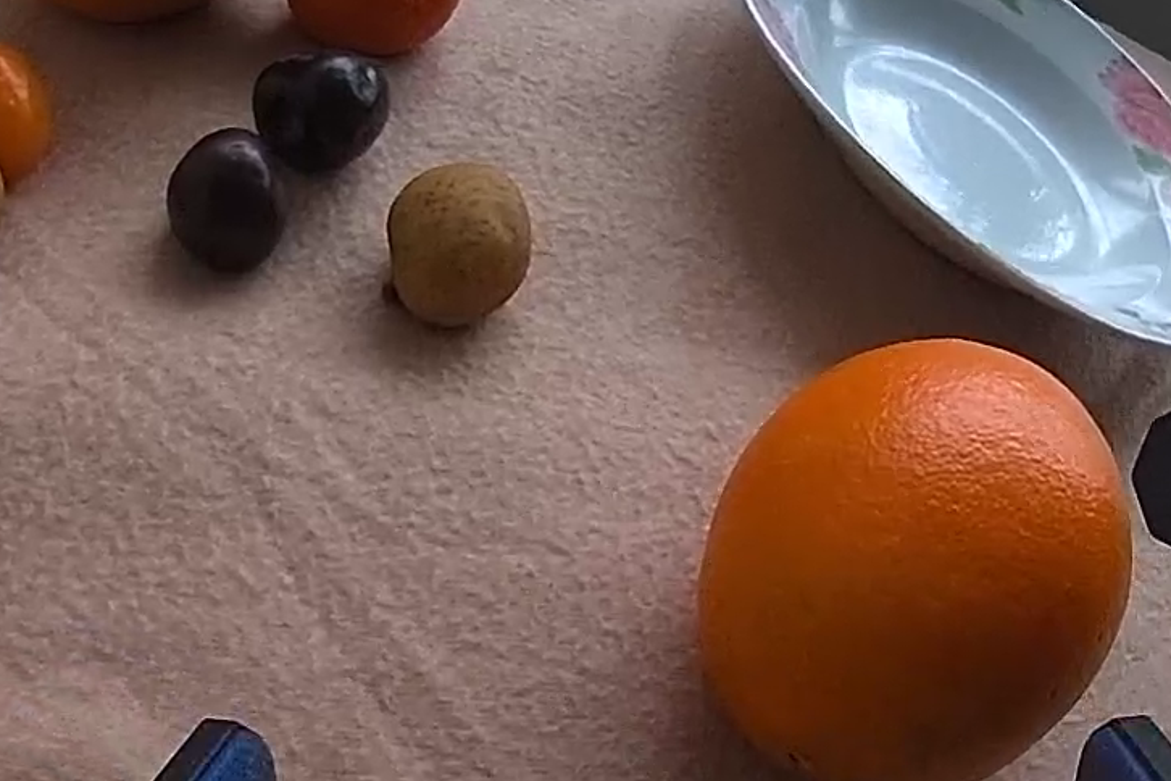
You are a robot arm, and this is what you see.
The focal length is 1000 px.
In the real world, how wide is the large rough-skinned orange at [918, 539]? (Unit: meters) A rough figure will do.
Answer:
0.06 meters.
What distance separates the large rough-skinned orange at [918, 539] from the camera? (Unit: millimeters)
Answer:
120 millimeters.
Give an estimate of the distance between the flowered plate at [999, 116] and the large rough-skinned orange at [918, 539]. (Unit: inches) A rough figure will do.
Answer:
9 inches.
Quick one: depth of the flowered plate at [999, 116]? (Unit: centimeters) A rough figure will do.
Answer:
29 centimeters.
